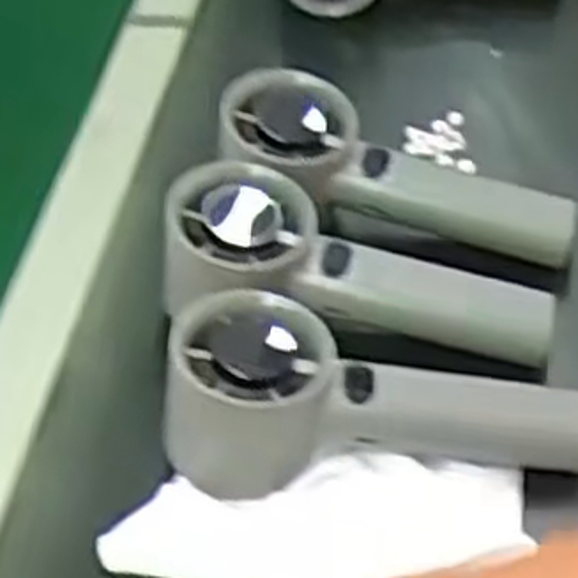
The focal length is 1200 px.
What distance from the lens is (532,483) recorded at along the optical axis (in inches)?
17.74

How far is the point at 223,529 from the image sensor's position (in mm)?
427

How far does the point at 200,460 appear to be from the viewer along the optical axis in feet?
1.44

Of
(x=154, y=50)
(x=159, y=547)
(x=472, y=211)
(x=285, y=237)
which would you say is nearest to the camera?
(x=159, y=547)

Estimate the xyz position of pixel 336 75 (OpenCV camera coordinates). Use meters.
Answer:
(0.028, -0.121, 0.686)

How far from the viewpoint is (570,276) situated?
0.52m

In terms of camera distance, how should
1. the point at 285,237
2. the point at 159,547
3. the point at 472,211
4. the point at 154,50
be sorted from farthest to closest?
1. the point at 154,50
2. the point at 472,211
3. the point at 285,237
4. the point at 159,547

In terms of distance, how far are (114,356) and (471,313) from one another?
0.14 metres

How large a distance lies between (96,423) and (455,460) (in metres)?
0.14

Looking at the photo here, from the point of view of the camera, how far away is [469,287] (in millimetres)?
491

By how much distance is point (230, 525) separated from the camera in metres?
0.43

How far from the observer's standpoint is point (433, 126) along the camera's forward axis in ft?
1.93

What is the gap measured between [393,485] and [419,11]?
1.053 ft

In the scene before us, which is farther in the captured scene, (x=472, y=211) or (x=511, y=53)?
(x=511, y=53)

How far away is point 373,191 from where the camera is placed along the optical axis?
20.54 inches

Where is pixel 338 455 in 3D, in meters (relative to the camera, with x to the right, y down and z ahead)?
(0.018, 0.061, 0.441)

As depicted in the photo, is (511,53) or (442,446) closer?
(442,446)

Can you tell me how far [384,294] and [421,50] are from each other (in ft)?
0.75

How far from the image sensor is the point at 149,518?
1.418ft

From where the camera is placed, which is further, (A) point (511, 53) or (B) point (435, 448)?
(A) point (511, 53)

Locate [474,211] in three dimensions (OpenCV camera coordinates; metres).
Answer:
(0.082, -0.034, 0.523)

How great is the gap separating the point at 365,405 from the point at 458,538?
0.06 metres

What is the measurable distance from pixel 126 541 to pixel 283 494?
58mm
